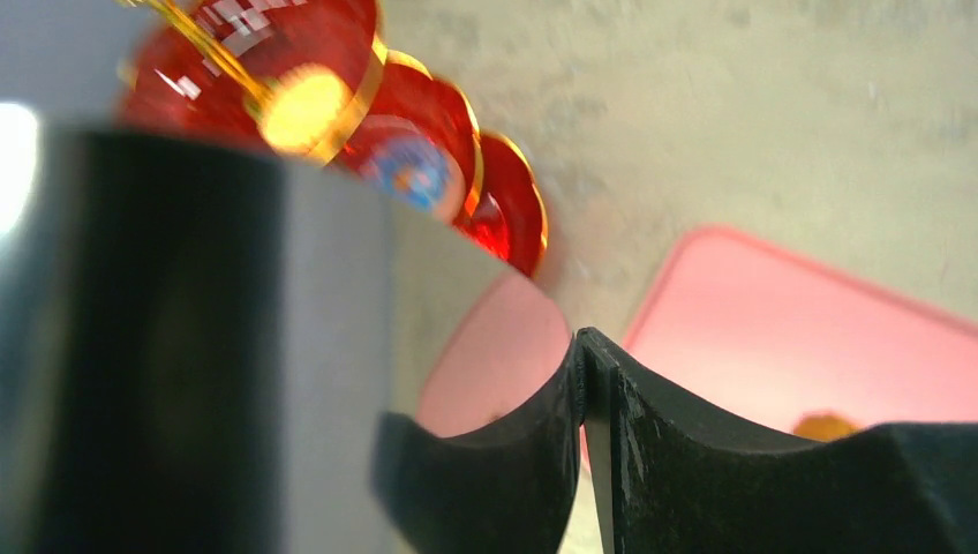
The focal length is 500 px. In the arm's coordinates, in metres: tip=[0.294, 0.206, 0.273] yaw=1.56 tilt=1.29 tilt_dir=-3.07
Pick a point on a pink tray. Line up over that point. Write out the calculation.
Pink tray: at (789, 341)
Spot straight below the gripper: (591, 428)
Error right in the image ≈ 0.149 m
Error up in the image ≈ 0.058 m
Image right, in the arm's axes = (cos(yaw), sin(yaw)) = (cos(1.56), sin(1.56)) = (0.011, 1.000)
Image up, in the arm's axes = (-sin(yaw), cos(yaw)) = (-1.000, 0.011)
Move = error right * image right + error up * image up = 0.149 * (0.011, 1.000) + 0.058 * (-1.000, 0.011) = (-0.056, 0.150) m
Target = tip + move = (0.294, 0.206) + (-0.056, 0.150) = (0.238, 0.356) m
Distance to move = sqrt((-0.056)^2 + 0.150^2) = 0.160 m
Already lined up (within 0.02 m)? 0.160 >= 0.02, so no
